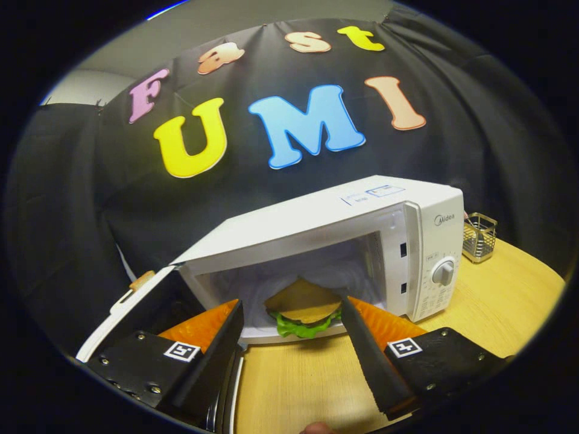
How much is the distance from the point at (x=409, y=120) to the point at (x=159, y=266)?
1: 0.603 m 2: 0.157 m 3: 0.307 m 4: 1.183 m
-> 4
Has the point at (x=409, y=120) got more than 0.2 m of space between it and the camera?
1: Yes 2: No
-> 1
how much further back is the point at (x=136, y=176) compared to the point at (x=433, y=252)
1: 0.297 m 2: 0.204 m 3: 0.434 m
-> 3
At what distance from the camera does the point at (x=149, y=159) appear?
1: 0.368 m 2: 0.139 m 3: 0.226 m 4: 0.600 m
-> 4
